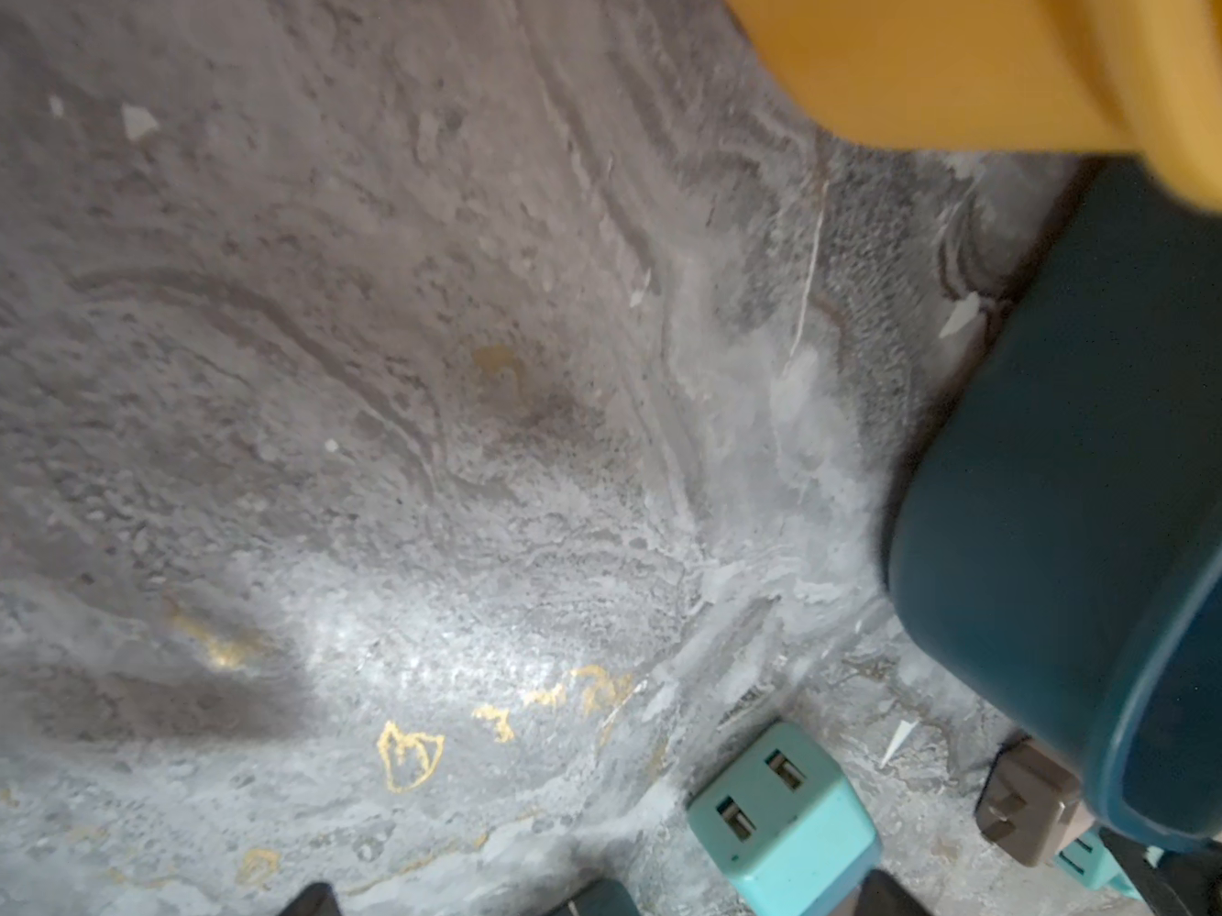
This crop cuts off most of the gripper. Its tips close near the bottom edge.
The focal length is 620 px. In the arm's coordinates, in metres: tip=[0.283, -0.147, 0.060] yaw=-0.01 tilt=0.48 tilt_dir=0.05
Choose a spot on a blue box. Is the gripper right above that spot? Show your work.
Blue box: at (781, 823)
Where the gripper would land: (500, 719)
Error right in the image: about 0.062 m
Error up in the image: about -0.038 m
Image right, in the arm's axes = (cos(yaw), sin(yaw)) = (cos(-0.01), sin(-0.01)) = (1.000, -0.010)
Image up, in the arm's axes = (-sin(yaw), cos(yaw)) = (0.010, 1.000)
Move = error right * image right + error up * image up = 0.062 * (1.000, -0.010) + (-0.038) * (0.010, 1.000) = (0.062, -0.039) m
Goal = tip + move = (0.283, -0.147) + (0.062, -0.039) = (0.345, -0.186) m
Length of the move = sqrt(0.062^2 + (-0.039)^2) = 0.073 m
Lined up (within 0.02 m)? 0.073 >= 0.02, so no
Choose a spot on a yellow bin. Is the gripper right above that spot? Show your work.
Yellow bin: at (1099, 51)
Where the gripper would land: (500, 719)
Error right in the image: about 0.041 m
Error up in the image: about 0.099 m
Image right, in the arm's axes = (cos(yaw), sin(yaw)) = (cos(-0.01), sin(-0.01)) = (1.000, -0.010)
Image up, in the arm's axes = (-sin(yaw), cos(yaw)) = (0.010, 1.000)
Move = error right * image right + error up * image up = 0.041 * (1.000, -0.010) + 0.099 * (0.010, 1.000) = (0.042, 0.099) m
Goal = tip + move = (0.283, -0.147) + (0.042, 0.099) = (0.325, -0.048) m
Length of the move = sqrt(0.042^2 + 0.099^2) = 0.108 m
Lined up (within 0.02 m)? 0.108 >= 0.02, so no
